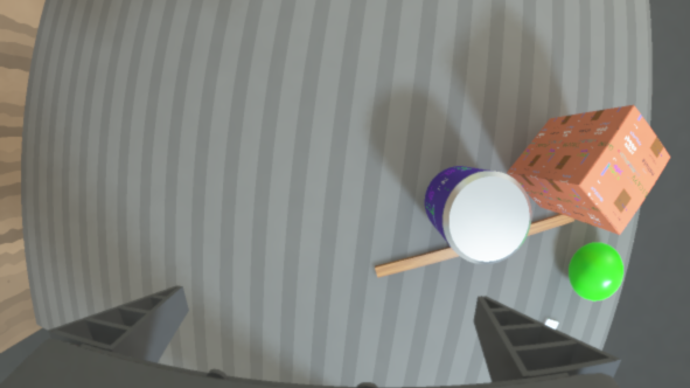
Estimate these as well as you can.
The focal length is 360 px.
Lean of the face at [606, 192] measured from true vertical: 90°
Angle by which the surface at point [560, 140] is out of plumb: 0°
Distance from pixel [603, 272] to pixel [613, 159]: 159 mm
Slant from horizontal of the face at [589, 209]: 90°
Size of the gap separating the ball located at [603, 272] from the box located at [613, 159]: 63 mm
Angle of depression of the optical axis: 82°
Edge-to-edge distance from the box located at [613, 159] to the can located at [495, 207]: 25 mm
